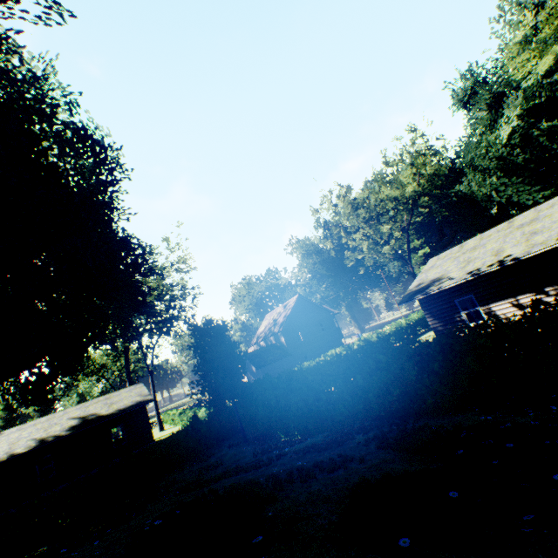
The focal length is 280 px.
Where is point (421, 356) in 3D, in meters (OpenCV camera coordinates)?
(4.23, 2.29, 8.28)

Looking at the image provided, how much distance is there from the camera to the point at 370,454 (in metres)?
4.96

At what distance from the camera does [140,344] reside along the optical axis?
133 feet

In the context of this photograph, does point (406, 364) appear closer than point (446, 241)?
Yes

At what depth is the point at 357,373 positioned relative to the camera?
10086 mm

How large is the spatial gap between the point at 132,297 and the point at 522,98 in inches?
2138

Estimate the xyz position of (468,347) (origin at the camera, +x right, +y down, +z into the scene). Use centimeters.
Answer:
(476, 172, 701)

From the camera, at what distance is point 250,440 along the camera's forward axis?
57.9ft

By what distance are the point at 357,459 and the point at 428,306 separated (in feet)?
48.8

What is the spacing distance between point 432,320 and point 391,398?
1025cm

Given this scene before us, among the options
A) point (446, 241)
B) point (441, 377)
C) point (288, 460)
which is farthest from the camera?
point (446, 241)

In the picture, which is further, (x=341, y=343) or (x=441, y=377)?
(x=341, y=343)

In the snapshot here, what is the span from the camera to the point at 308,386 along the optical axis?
12719mm

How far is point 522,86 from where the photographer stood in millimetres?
36844

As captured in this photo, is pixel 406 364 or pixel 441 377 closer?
pixel 441 377

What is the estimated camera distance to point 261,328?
49594 millimetres

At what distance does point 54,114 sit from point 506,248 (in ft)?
71.7

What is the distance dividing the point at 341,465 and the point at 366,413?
5.90 meters

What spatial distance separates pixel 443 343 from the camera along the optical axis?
26.5 ft

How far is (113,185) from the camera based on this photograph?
686 inches

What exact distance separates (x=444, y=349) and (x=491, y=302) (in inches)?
368

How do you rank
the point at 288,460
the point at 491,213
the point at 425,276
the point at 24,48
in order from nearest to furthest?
the point at 288,460 → the point at 24,48 → the point at 425,276 → the point at 491,213

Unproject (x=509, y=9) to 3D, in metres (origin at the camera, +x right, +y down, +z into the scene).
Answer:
(31.67, -37.06, 38.31)
